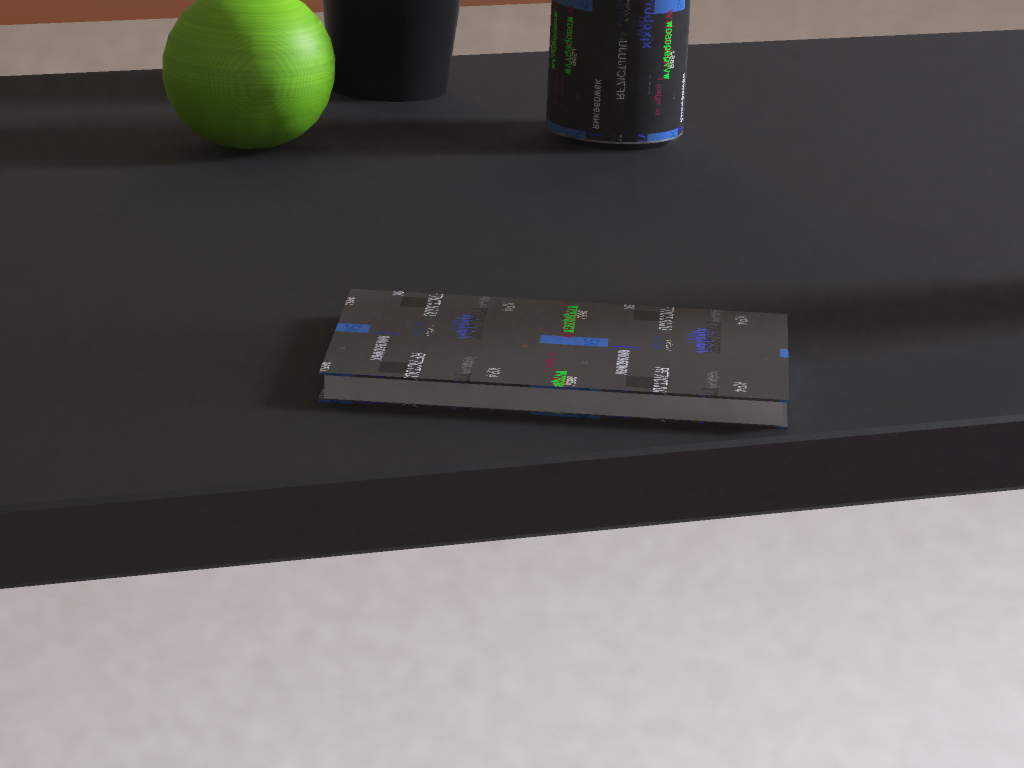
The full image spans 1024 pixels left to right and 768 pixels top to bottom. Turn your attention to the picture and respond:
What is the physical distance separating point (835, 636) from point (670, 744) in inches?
13.57

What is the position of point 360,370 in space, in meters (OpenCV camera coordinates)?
(-0.056, -0.005, 1.460)

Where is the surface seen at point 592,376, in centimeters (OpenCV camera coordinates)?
(3.0, -0.3, 146.5)

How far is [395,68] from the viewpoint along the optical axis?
1.94 m

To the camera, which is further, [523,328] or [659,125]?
[659,125]

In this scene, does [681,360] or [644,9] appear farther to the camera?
[644,9]

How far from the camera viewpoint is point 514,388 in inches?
57.25

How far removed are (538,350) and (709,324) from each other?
82 mm

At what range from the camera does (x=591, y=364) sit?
58.29 inches

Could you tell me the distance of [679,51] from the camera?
186.7 centimetres

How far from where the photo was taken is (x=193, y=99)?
1.81 m

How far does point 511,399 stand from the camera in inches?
57.30

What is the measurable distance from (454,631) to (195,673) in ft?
0.91

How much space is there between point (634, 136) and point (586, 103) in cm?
2.8

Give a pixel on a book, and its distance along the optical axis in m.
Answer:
(559,359), 1.485 m

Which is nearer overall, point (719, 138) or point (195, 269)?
point (195, 269)

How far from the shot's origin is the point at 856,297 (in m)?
1.63

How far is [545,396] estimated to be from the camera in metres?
1.45
